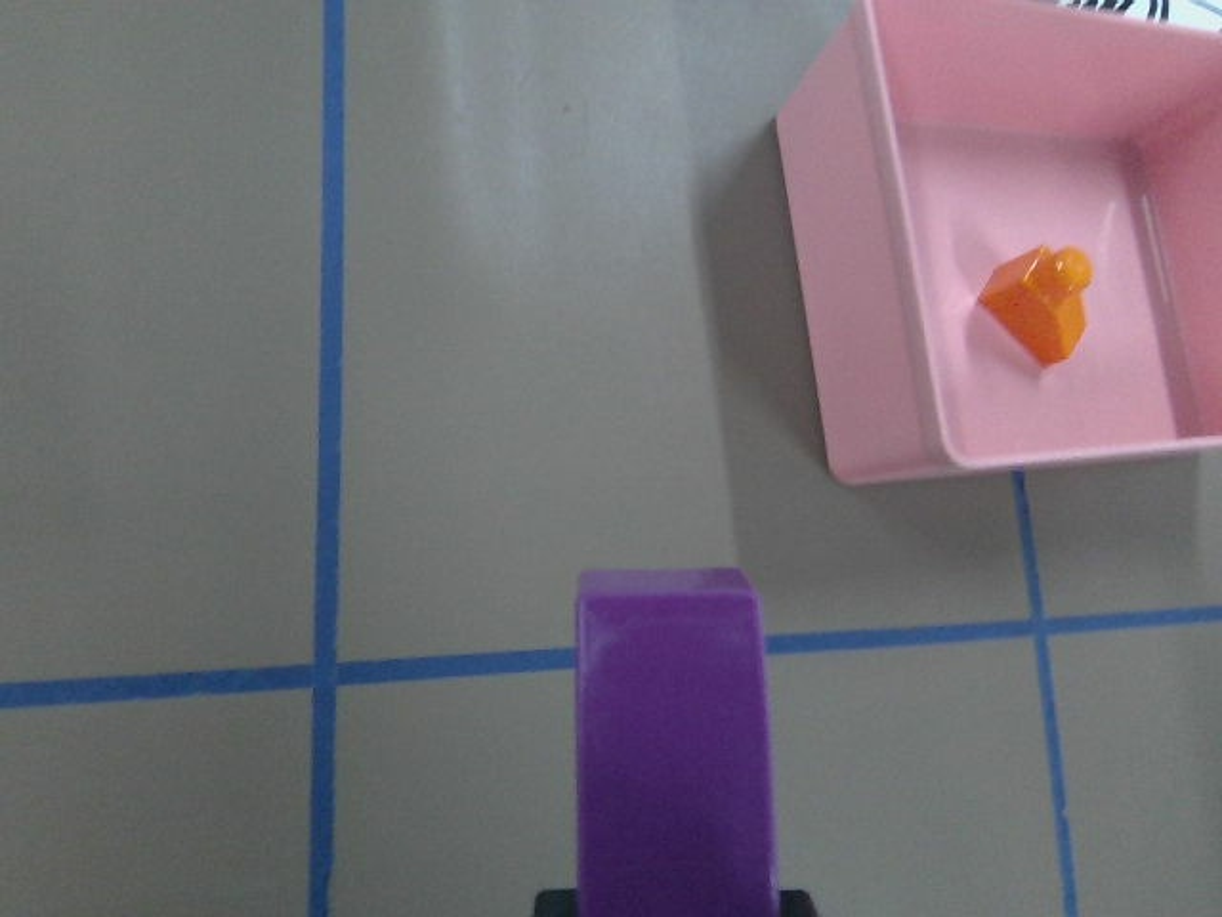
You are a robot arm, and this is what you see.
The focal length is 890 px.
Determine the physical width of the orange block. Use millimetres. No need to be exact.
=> 60mm
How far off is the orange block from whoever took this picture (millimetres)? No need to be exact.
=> 519mm
